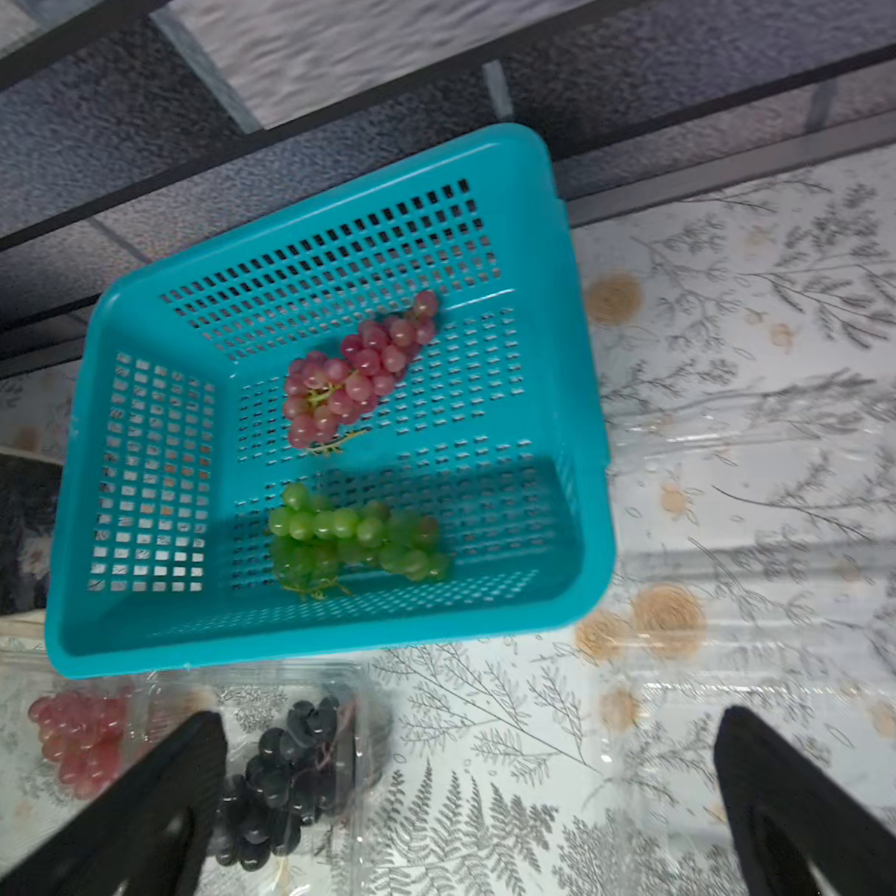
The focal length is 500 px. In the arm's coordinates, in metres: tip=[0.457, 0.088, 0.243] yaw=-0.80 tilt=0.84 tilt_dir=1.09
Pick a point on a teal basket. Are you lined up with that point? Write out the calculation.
Teal basket: at (479, 446)
Where the gripper would land, going straight down: (594, 667)
Offset right in the image ≈ -0.068 m
Offset up in the image ≈ 0.135 m
Image right, in the arm's axes = (cos(yaw), sin(yaw)) = (cos(-0.80), sin(-0.80)) = (0.697, -0.717)
Image up, in the arm's axes = (-sin(yaw), cos(yaw)) = (0.717, 0.697)
Move = offset right × image right + offset up × image up = -0.068 × (0.697, -0.717) + 0.135 × (0.717, 0.697) = (0.049, 0.143) m
Goal = tip + move = (0.457, 0.088) + (0.049, 0.143) = (0.506, 0.231) m
Distance to move = √(0.049² + 0.143²) = 0.151 m
Lined up (within 0.02 m)? 0.151 ≥ 0.02, so no
